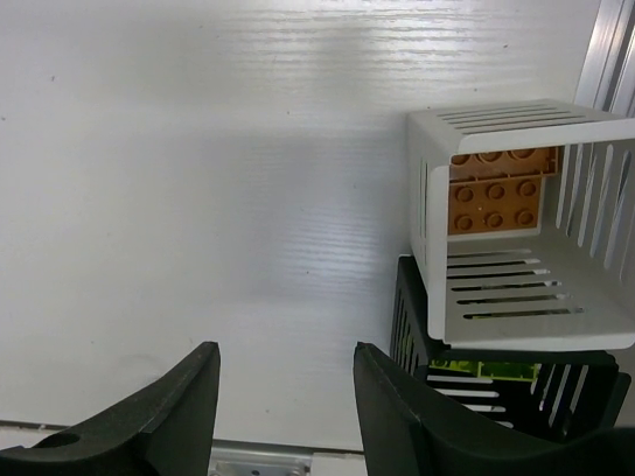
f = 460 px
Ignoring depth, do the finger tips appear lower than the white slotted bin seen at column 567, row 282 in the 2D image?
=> Yes.
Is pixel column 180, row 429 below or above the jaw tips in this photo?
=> In the photo, pixel column 180, row 429 is below the jaw tips.
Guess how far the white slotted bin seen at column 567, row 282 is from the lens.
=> The white slotted bin seen at column 567, row 282 has a depth from the camera of 214mm.
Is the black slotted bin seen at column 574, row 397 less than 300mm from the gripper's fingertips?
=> Yes.
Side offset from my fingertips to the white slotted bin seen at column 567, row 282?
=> To be in line with the white slotted bin seen at column 567, row 282, the fingertips should slide 132mm right.
